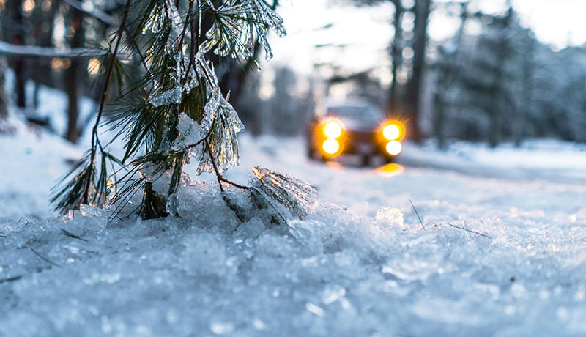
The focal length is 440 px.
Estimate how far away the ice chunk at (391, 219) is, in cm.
179.4
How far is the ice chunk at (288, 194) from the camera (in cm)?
174.0
